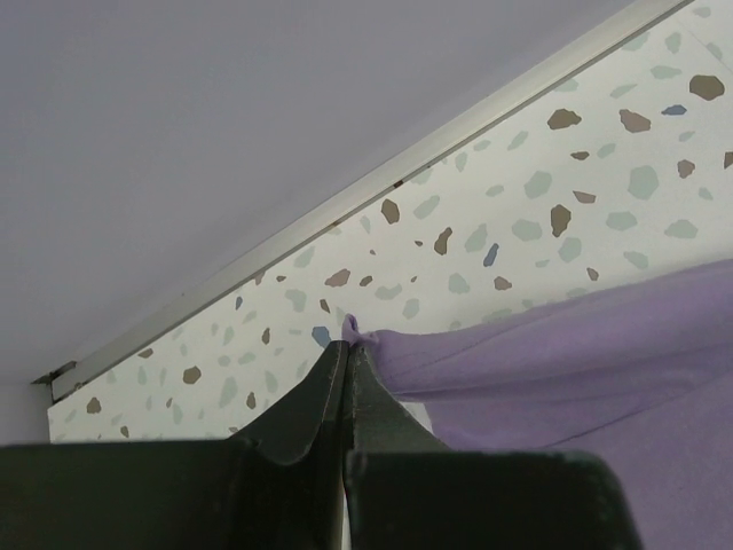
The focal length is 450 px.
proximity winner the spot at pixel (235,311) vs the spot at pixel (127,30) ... spot at pixel (127,30)
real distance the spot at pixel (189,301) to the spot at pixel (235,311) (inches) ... 2.3
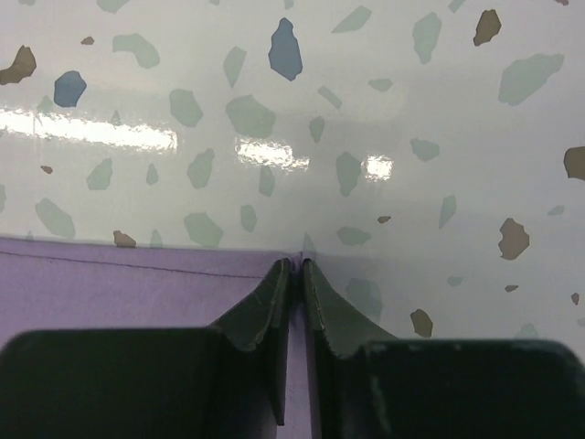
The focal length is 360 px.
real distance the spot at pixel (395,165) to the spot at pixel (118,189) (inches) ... 4.5
